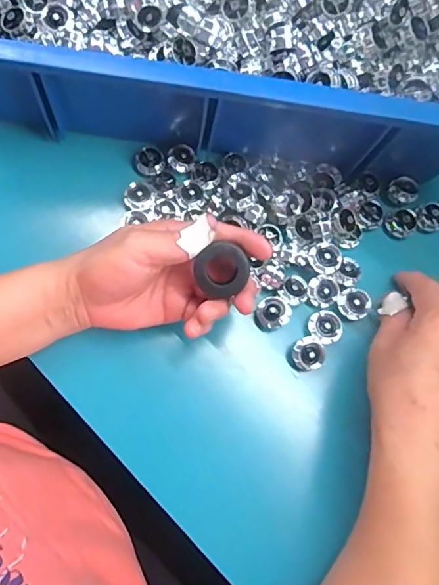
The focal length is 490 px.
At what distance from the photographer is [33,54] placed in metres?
0.312

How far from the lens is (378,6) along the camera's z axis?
1.251 ft

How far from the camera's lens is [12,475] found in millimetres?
330

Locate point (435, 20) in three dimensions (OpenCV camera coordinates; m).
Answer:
(0.163, -0.214, 0.397)

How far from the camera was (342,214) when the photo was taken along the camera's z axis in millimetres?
409

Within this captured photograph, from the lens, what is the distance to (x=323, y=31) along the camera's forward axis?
1.247 ft

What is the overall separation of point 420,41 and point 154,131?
21.8 centimetres

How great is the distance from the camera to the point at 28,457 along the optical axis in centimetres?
37.4

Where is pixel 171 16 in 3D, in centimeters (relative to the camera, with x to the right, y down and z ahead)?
(-3.9, -20.8, 35.8)

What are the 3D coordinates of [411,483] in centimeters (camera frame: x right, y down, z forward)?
(11.4, 11.6, 32.5)

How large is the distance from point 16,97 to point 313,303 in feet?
1.031

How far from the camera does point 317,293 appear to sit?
0.408m

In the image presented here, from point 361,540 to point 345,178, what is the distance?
0.893 ft

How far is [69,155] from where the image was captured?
0.440 metres

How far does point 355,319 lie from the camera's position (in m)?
0.413
